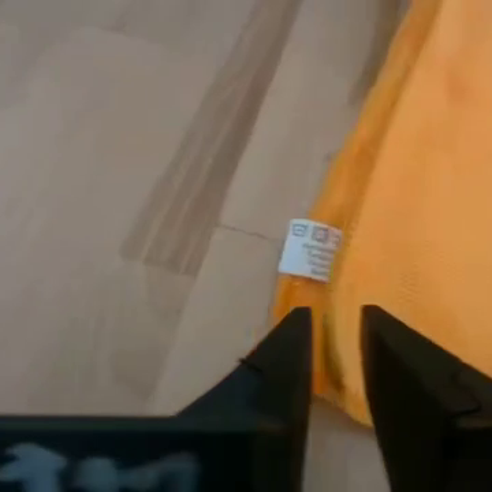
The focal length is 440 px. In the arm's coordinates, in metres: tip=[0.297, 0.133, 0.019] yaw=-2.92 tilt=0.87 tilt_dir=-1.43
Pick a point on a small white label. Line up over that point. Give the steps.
Small white label: at (310, 252)
Where the gripper would land: (315, 360)
Offset right in the picture ≈ -0.002 m
Offset up in the picture ≈ 0.034 m
Picture right, in the arm's axes = (cos(yaw), sin(yaw)) = (cos(-2.92), sin(-2.92)) = (-0.976, -0.220)
Picture up, in the arm's axes = (-sin(yaw), cos(yaw)) = (0.220, -0.976)
Move = offset right · picture right + offset up · picture up = -0.002 · (-0.976, -0.220) + 0.034 · (0.220, -0.976) = (0.009, -0.033) m
Target = tip + move = (0.297, 0.133) + (0.009, -0.033) = (0.306, 0.100) m
Distance to move = √(0.009² + (-0.033)²) = 0.034 m
Lined up already (within 0.02 m)? 0.034 ≥ 0.02, so no
